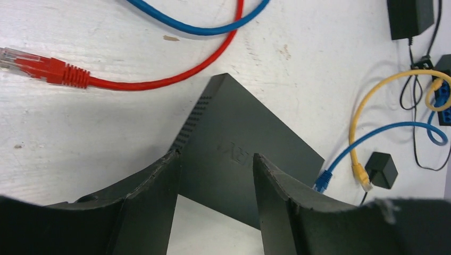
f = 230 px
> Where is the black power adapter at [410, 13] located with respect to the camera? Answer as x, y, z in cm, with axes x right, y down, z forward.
26.8, -16.9, 32.7
